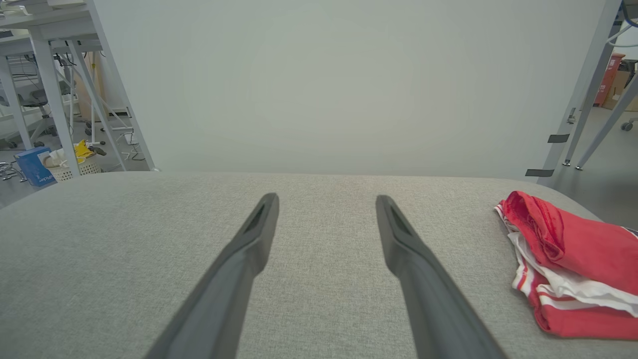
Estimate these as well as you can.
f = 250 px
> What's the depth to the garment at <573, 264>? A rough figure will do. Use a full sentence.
Looking through the camera, the garment at <573, 264> is about 21 centimetres away.
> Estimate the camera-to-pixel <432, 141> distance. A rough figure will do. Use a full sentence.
Relative to the camera, pixel <432, 141> sits at a depth of 63 centimetres.
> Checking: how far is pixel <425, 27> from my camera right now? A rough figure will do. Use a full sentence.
The estimated depth of pixel <425, 27> from the camera is 52 centimetres.
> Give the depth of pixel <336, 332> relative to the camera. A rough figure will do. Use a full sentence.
Pixel <336, 332> is at a depth of 21 centimetres.
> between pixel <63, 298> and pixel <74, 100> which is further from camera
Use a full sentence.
In terms of distance to the camera, between pixel <63, 298> and pixel <74, 100> the larger belongs to pixel <74, 100>.
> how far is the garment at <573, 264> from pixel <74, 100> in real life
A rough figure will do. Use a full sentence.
In the real scene, pixel <74, 100> and the garment at <573, 264> are separated by 360 centimetres, point to point.
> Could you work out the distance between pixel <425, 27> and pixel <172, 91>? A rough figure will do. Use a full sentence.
Pixel <425, 27> and pixel <172, 91> are 69 centimetres apart.
